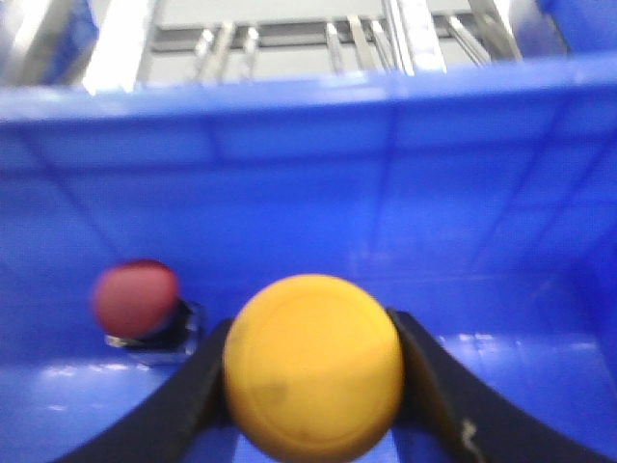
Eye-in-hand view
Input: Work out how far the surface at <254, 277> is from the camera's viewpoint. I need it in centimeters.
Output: 25.5 centimeters.
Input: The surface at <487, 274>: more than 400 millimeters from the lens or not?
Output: No.
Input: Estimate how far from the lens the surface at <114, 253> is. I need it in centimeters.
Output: 22.9 centimeters.
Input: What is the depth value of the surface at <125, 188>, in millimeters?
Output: 188 millimeters.
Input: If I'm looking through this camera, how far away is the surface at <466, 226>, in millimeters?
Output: 227 millimeters.
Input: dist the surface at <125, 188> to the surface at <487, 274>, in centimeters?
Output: 19.5 centimeters.
